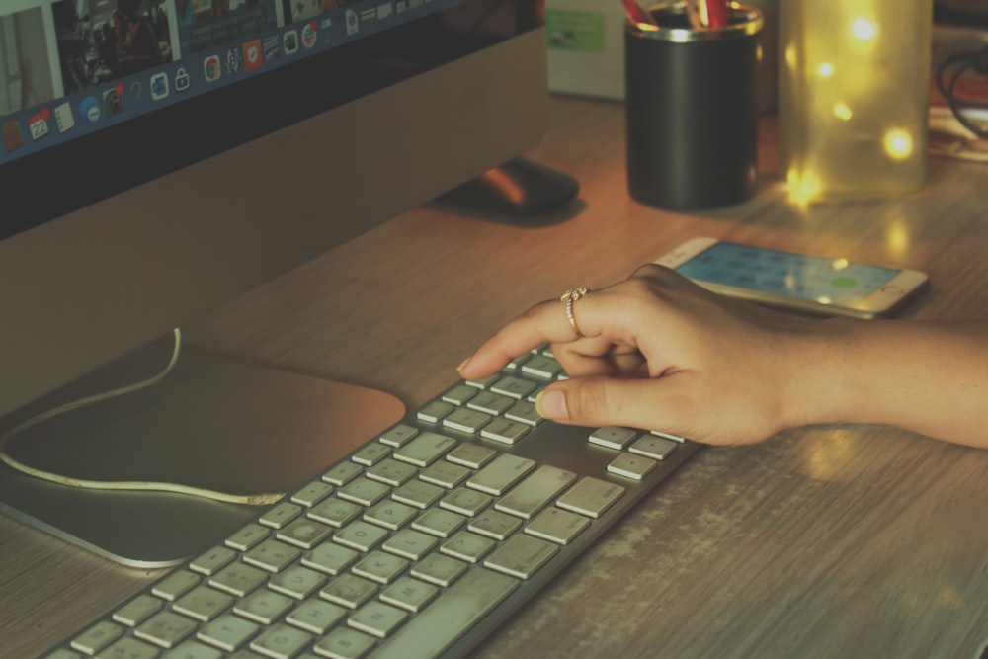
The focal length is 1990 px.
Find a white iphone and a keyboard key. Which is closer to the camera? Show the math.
White iphone: at (795, 278), depth ~ 97.6 cm
Keyboard key: at (535, 491), depth ~ 78.1 cm
Compare the depths: 78.1 < 97.6
Closer to the camera: keyboard key
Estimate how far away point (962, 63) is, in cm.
123.9
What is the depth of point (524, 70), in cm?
100.0
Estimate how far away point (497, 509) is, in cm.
77.0
